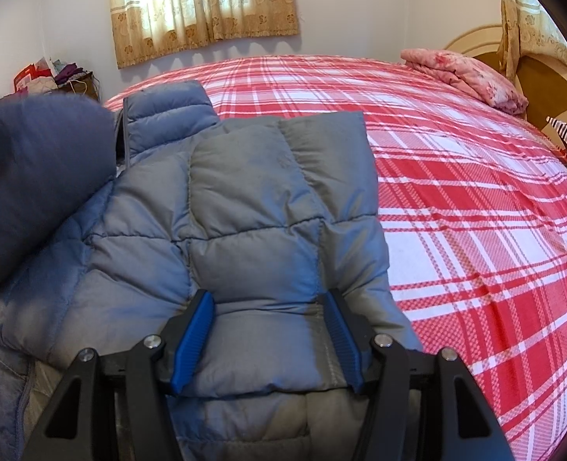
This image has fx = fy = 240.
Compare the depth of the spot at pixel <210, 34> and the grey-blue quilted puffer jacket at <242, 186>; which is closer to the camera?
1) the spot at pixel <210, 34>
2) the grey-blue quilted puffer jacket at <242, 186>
2)
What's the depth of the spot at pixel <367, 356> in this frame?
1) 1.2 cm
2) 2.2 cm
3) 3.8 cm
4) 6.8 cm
4)
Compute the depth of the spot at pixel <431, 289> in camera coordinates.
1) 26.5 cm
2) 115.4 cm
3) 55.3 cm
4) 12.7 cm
4)
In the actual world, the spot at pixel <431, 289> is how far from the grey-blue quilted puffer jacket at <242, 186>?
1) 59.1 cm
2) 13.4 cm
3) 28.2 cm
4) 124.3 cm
2)
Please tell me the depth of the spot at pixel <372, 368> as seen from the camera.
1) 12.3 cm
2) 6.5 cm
2)
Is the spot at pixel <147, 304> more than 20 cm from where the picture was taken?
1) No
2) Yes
1)
